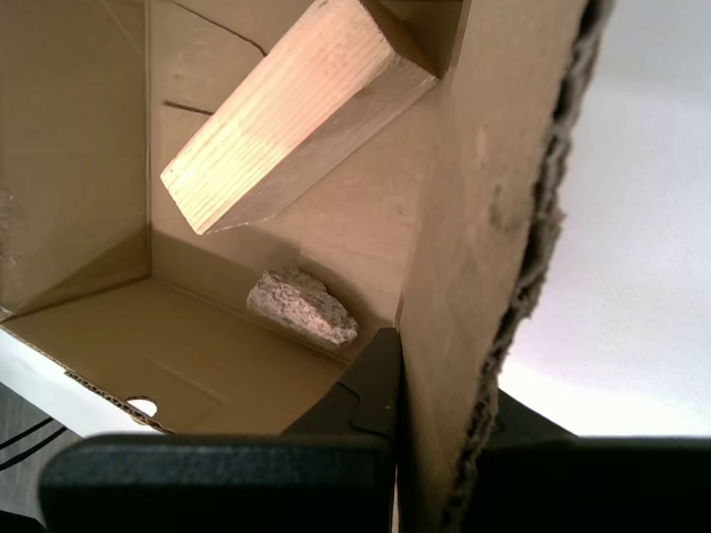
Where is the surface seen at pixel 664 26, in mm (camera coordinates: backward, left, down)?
(-166, -117, -95)

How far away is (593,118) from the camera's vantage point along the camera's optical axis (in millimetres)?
183

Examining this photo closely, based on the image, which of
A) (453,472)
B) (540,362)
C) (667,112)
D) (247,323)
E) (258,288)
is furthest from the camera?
(247,323)

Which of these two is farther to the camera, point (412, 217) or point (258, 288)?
point (258, 288)

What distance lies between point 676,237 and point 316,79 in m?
0.163

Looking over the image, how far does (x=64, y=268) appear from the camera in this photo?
0.265 meters

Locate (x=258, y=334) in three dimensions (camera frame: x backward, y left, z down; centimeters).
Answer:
(-27.5, 6.7, 4.1)

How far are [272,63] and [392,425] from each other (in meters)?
0.153

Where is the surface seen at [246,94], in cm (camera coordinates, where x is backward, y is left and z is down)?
(-17.5, 4.8, -7.2)

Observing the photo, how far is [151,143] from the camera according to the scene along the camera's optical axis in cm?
29.1

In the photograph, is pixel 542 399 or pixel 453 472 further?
pixel 542 399

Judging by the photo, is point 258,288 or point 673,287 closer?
point 673,287

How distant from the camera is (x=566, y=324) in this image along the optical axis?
8.26 inches

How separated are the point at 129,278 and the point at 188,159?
0.155 m

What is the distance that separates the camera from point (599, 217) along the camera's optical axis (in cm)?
19.2

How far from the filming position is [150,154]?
294mm

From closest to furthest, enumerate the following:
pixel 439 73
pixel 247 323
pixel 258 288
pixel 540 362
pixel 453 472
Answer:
pixel 453 472, pixel 439 73, pixel 540 362, pixel 258 288, pixel 247 323

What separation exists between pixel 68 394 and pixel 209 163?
36.4 centimetres

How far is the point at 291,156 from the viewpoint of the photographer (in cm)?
18.0

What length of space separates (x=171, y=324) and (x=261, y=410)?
96 mm

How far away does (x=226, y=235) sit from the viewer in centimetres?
28.2

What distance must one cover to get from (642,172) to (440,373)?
0.551 feet

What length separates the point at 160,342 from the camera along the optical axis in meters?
0.249
